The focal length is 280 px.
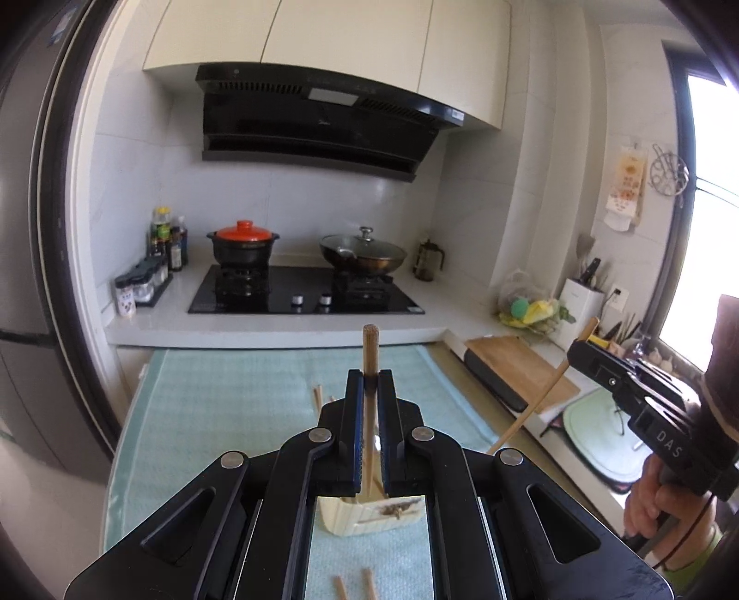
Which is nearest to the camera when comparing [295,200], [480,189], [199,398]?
[199,398]

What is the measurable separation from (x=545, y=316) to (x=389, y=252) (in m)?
0.592

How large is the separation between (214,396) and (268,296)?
411 millimetres

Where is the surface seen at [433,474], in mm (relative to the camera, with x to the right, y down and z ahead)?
(17, 44, 64)

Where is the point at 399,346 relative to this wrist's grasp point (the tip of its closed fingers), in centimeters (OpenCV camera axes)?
(9.6, 8.6, 70.7)

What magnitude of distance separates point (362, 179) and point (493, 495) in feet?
4.109

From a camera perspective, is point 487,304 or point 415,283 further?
point 415,283

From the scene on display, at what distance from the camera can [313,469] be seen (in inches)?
2.72

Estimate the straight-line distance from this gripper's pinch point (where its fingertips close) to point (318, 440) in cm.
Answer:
5.7

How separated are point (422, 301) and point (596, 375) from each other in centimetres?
93.0

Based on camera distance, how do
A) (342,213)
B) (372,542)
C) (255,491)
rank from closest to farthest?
(255,491), (372,542), (342,213)

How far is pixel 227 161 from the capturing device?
935 mm

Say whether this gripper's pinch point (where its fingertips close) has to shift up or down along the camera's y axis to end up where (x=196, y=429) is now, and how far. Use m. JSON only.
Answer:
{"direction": "down", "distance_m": 0.199}

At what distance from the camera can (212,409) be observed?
489 mm

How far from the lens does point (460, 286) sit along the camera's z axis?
1156mm

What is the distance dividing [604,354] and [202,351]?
0.765 metres

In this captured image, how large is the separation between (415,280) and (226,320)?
0.839m

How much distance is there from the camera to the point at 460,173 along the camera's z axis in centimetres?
112.0

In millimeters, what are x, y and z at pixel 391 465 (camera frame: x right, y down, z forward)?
(7, 44, 69)

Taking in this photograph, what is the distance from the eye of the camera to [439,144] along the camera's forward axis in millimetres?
1186

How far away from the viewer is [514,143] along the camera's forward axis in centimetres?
81.2

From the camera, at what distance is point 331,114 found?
83.1 cm

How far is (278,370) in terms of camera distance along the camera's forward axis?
25.34 inches

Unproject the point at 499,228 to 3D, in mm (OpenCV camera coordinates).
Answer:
(482, -284, 939)

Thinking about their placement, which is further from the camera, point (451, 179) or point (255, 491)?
point (451, 179)

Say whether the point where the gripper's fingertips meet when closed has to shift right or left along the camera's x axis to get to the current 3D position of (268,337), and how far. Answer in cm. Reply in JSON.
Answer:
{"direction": "left", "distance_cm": 25.1}

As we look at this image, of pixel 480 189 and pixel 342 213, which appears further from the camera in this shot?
pixel 342 213
